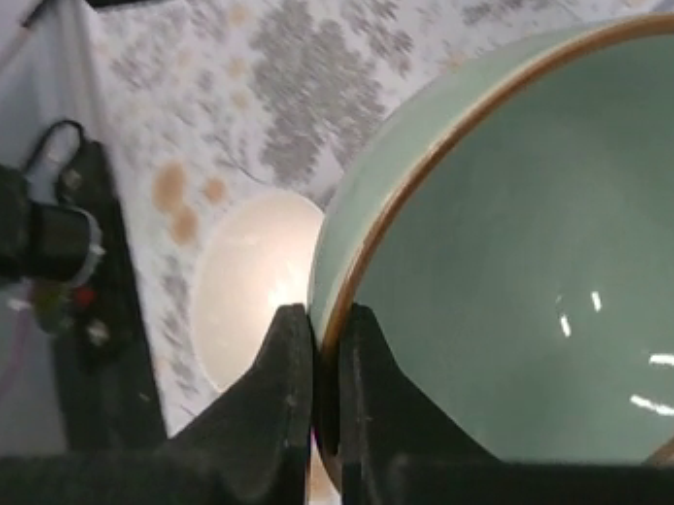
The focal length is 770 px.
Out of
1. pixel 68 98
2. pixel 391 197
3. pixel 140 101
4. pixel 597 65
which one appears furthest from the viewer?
pixel 68 98

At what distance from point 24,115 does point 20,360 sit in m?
0.25

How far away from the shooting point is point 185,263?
563 millimetres

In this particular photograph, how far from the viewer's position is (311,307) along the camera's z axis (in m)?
0.14

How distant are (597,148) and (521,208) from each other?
0.87 inches

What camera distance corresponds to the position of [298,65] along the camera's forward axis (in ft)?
1.72

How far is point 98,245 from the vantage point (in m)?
0.61

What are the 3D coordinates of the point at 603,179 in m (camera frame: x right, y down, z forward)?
(0.063, -0.017, 0.179)

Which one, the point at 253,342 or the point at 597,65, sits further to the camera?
the point at 253,342

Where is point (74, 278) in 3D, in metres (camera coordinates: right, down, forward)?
(-0.211, 0.021, 0.615)

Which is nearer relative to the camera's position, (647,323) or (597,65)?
(597,65)

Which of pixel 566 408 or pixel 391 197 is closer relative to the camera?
pixel 391 197

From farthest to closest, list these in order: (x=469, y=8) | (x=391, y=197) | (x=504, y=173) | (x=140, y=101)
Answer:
(x=140, y=101) > (x=469, y=8) > (x=504, y=173) > (x=391, y=197)

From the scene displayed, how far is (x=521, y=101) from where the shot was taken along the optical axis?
0.528 ft

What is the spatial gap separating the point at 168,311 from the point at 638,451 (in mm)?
427

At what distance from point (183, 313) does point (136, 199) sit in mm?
119

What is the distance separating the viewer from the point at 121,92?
65.9 centimetres

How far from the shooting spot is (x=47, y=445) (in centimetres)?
63.9

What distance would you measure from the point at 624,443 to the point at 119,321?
1.548ft

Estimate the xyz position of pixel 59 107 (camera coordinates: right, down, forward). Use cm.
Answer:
(-26.7, -13.9, 72.6)

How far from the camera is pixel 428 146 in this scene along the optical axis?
0.384ft

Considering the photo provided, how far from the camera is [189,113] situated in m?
0.59

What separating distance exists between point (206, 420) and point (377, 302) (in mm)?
80
